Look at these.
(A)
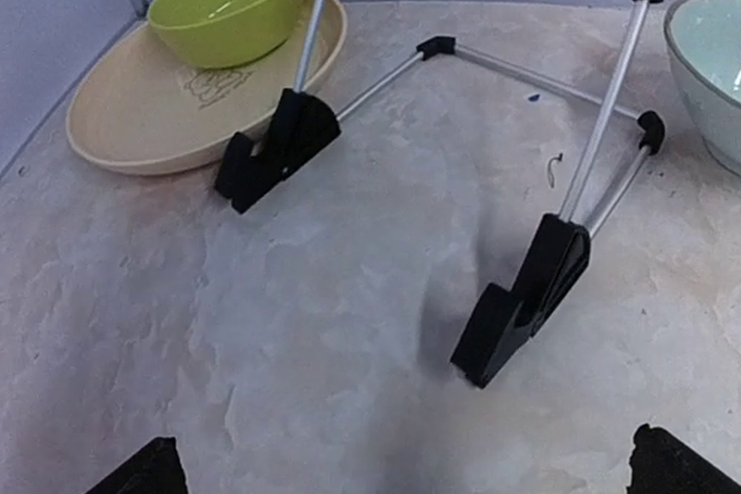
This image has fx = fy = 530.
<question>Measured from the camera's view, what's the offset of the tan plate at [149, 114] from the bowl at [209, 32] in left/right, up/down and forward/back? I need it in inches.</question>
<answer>Left 2.1 in / down 1.7 in / forward 1.2 in</answer>
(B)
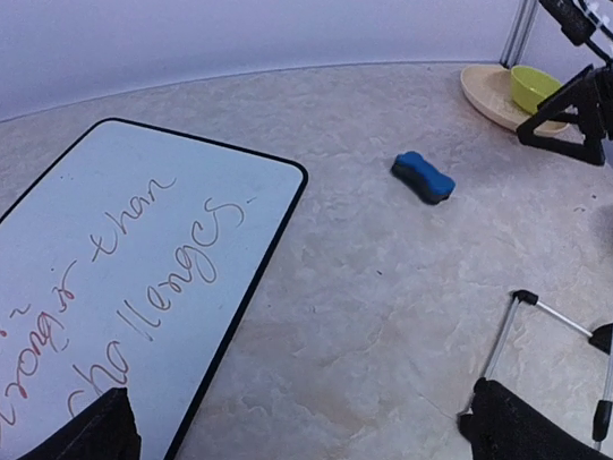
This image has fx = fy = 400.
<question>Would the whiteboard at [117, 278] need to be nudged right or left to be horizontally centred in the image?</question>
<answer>Right</answer>
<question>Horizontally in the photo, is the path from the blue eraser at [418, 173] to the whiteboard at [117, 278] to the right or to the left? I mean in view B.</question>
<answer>Left</answer>
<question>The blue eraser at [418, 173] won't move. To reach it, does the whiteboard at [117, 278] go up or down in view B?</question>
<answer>Up</answer>
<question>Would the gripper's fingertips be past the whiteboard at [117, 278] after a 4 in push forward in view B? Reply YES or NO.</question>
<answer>NO</answer>
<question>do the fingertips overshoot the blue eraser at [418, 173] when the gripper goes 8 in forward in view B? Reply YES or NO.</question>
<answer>NO</answer>
